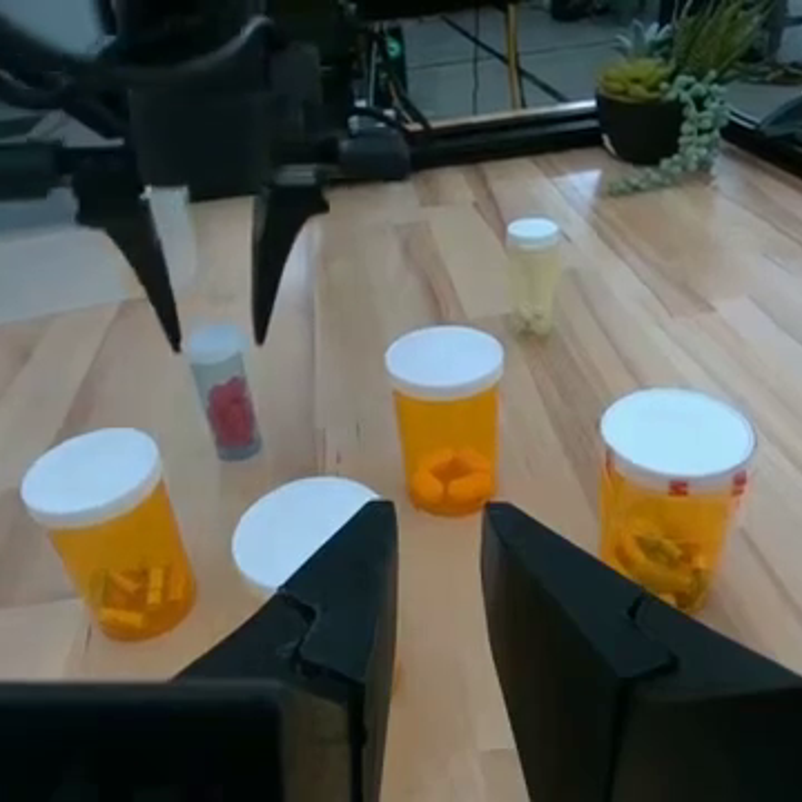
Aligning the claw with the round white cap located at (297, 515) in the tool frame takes 3 centimeters to the left and 5 centimeters down.
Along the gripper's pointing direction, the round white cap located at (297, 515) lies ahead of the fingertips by 9 centimeters.
